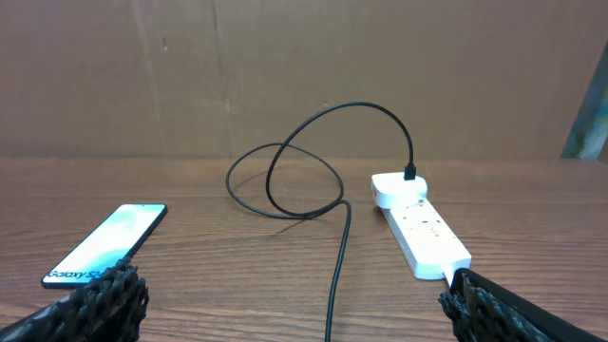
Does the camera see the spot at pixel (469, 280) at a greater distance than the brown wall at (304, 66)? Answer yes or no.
No
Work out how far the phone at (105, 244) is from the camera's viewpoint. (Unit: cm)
38.4cm
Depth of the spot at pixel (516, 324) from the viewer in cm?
6.8cm
